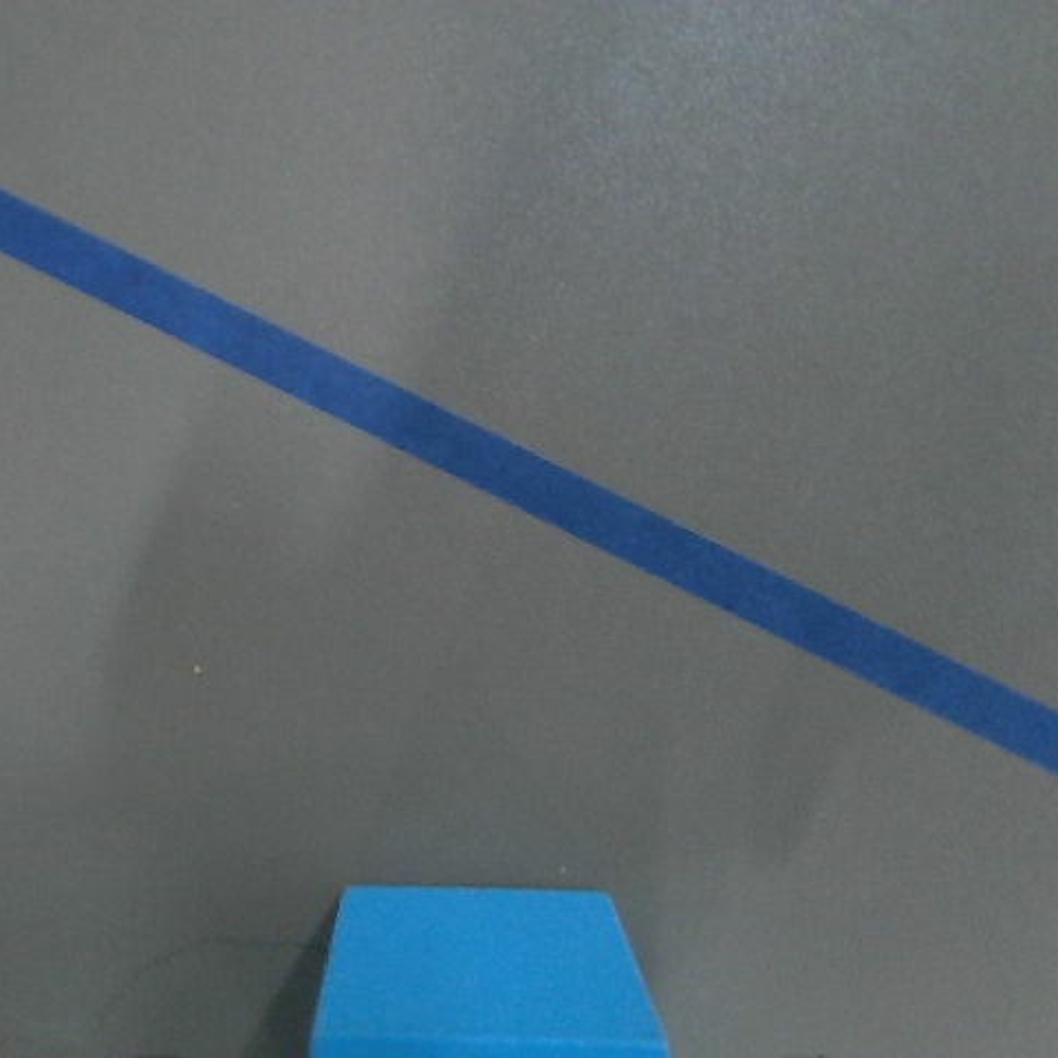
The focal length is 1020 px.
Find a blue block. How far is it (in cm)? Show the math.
Location: (437, 970)
Endpoints: (327, 972), (638, 972)
Span in the image = 638 − 327 = 311 px
Physical span ≈ 4.7 cm
Distance from the camera = focal length × physical span ÷ span in the image = 1020 × 4.7 ÷ 311 = 15.4 cm
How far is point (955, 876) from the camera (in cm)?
18.5
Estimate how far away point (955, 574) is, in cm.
18.2
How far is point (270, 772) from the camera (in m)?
0.19
